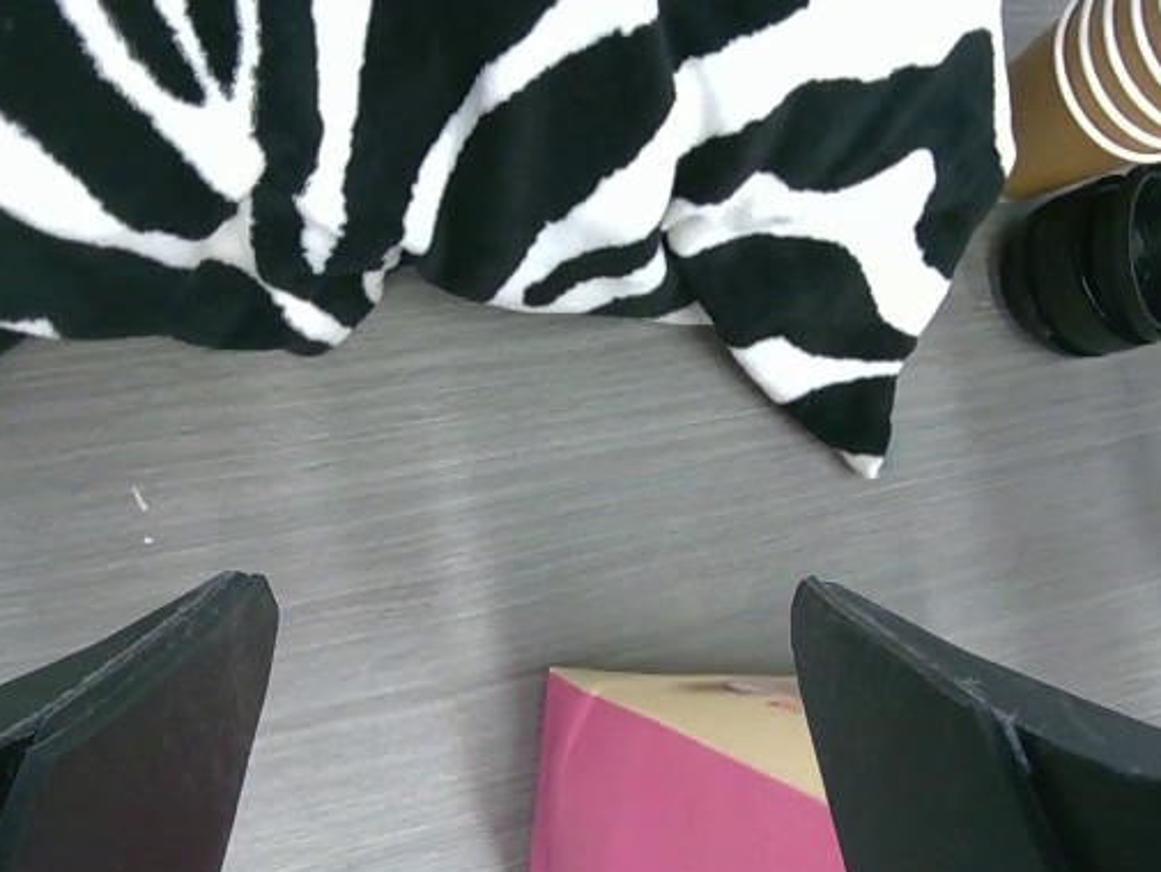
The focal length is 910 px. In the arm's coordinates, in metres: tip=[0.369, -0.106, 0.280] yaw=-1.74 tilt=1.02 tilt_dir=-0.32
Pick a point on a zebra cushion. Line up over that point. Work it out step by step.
Zebra cushion: pixel (93, 132)
Going straight down, the gripper lands at: (395, 597)
Error right in the image ≈ -0.102 m
Error up in the image ≈ 0.135 m
Image right, in the arm's axes = (cos(yaw), sin(yaw)) = (cos(-1.74), sin(-1.74)) = (-0.168, -0.986)
Image up, in the arm's axes = (-sin(yaw), cos(yaw)) = (0.986, -0.168)
Move = error right × image right + error up × image up = -0.102 × (-0.168, -0.986) + 0.135 × (0.986, -0.168) = (0.150, 0.078) m
Target = tip + move = (0.369, -0.106) + (0.150, 0.078) = (0.519, -0.028) m
Distance to move = √(0.150² + 0.078²) = 0.169 m
Lined up before moving (within 0.02 m)? 0.169 ≥ 0.02, so no
